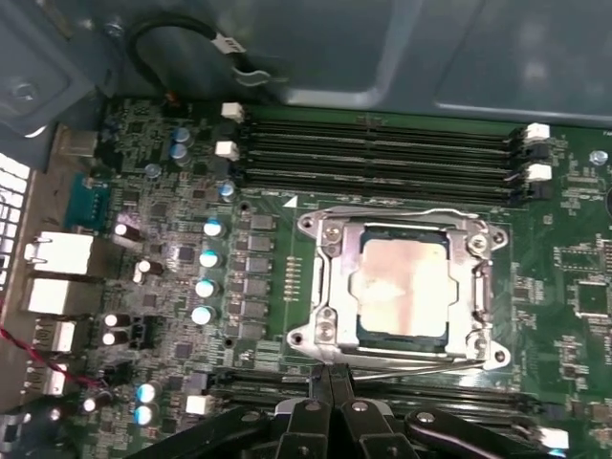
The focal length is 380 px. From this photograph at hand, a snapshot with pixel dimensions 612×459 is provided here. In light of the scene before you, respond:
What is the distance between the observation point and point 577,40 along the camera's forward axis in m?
0.141

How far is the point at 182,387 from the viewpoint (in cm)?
17.4

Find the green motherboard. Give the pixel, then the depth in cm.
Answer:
(153,190), 19.3 cm

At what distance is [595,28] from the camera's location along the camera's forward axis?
13.5 cm

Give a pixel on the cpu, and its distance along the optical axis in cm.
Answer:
(402,288), 17.4 cm

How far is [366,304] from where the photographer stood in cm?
17.4

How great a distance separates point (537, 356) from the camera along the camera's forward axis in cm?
17.5

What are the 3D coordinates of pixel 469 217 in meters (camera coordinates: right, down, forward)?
(0.081, -0.008, 0.185)

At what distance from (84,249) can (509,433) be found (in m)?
0.200

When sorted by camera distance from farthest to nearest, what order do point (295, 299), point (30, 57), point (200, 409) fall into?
point (295, 299)
point (200, 409)
point (30, 57)

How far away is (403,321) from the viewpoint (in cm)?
17.1

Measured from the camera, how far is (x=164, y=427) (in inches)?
6.72

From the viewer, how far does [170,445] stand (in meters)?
0.091

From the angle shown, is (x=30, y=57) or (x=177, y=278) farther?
(x=177, y=278)

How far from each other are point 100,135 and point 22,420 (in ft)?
0.412

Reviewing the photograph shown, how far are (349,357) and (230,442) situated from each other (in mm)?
85

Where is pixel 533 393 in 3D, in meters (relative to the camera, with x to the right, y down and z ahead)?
(0.105, 0.073, 0.172)

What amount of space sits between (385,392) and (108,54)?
7.44 inches

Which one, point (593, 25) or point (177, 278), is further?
point (177, 278)
